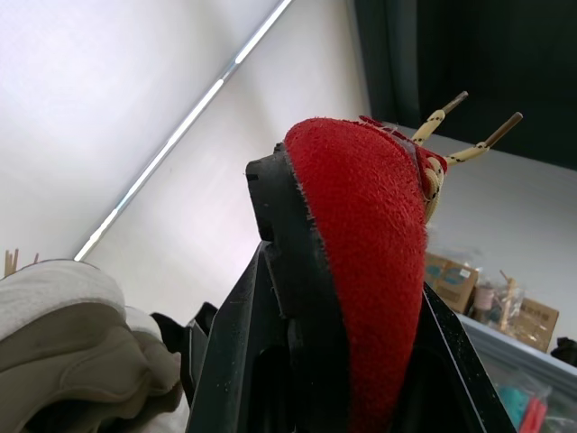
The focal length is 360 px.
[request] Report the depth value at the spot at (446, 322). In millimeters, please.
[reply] 67 mm
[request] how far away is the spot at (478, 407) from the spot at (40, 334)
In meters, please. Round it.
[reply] 0.23 m
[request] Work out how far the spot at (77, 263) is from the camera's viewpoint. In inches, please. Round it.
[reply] 10 in
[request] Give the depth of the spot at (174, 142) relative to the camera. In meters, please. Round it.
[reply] 1.22 m
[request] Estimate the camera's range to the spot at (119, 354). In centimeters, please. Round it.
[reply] 22 cm
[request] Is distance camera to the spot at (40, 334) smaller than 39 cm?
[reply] Yes
